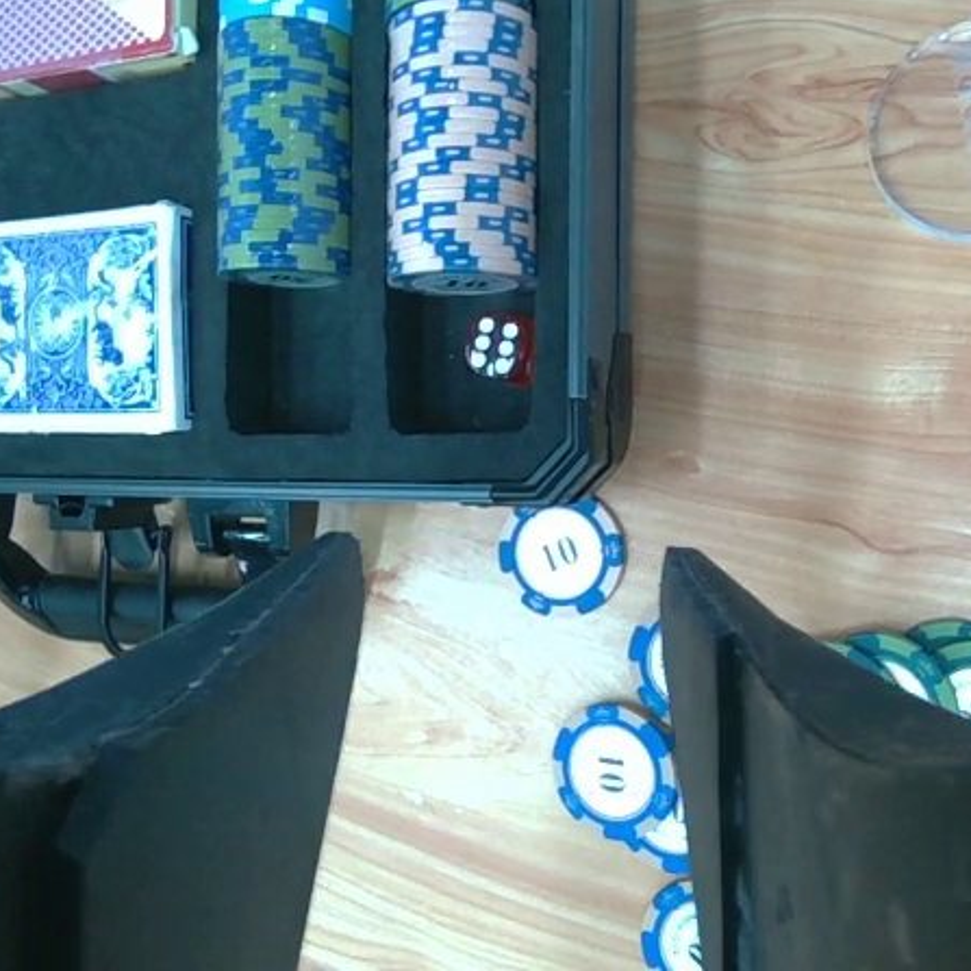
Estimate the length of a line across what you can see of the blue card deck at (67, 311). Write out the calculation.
Physical size ≈ 6.5 cm
Edges: (67, 216), (67, 431)
Size in the image = 431 − 216 = 215 px
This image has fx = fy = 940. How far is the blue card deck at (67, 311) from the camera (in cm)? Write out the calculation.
Depth = focal length × physical size ÷ size in the image = 940 × 6.5 ÷ 215 = 28.4 cm
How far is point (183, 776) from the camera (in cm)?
8.0
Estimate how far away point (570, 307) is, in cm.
23.3
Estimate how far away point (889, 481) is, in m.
0.257
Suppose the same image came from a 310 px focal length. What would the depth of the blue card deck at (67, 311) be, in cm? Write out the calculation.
Depth = focal length × physical size ÷ size in the image = 310 × 6.5 ÷ 215 = 9.4 cm
